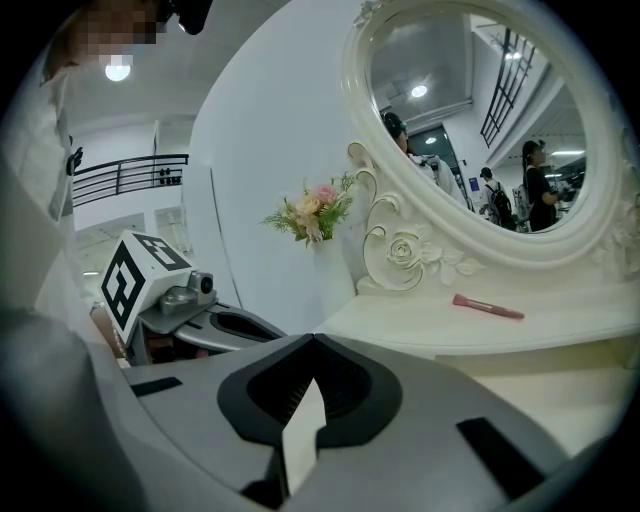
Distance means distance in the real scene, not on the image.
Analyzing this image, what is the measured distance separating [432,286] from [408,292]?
0.047 m

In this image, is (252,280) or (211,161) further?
(211,161)

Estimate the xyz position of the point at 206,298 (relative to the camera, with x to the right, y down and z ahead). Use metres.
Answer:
(-0.116, 0.040, 0.135)

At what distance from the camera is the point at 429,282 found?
0.238 metres

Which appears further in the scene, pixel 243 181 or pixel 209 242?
pixel 209 242

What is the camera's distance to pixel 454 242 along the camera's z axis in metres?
0.196

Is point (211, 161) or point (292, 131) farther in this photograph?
point (211, 161)

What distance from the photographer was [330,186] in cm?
24.9

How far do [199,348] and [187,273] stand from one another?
0.243ft

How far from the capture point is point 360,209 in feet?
1.086

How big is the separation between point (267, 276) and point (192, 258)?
74.5 cm

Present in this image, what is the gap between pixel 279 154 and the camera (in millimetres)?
452

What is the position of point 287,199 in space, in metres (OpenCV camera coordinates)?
(-0.061, -0.122, 0.289)

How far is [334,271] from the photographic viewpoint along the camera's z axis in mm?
344

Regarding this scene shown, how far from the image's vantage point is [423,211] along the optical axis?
21.0 cm

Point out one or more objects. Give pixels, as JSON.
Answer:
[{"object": "pink stick", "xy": [487, 308]}]

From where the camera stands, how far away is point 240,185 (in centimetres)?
70.3

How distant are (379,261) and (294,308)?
1.445 feet
